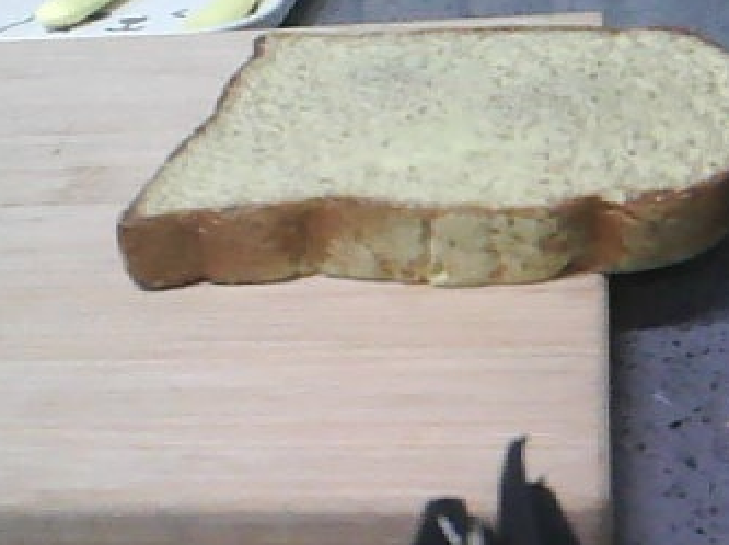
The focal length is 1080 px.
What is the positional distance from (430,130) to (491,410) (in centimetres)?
9.1

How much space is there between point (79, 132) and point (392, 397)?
0.561ft

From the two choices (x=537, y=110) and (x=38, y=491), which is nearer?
(x=38, y=491)

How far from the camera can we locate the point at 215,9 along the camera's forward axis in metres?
0.446

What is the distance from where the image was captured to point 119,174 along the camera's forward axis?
1.010 feet

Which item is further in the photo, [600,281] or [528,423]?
[600,281]

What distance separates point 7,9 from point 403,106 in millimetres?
283

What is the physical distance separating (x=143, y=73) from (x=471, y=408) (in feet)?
0.707

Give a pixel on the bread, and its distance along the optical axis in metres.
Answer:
(460, 143), 0.258 metres

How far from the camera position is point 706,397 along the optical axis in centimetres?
21.8

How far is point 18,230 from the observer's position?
0.286 m

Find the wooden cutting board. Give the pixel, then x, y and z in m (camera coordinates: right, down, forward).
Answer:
(110, 351), at (-0.053, 0.017, 0.234)

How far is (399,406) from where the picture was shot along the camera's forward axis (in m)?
0.205

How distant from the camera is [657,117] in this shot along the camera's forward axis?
0.838ft

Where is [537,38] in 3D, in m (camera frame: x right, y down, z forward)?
(0.050, -0.068, 0.311)

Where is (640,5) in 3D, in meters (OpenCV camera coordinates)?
(0.110, -0.107, 0.425)

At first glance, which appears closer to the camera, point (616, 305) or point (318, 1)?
point (616, 305)

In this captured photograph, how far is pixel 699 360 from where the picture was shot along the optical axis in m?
0.229

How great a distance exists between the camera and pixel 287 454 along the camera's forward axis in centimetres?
19.7
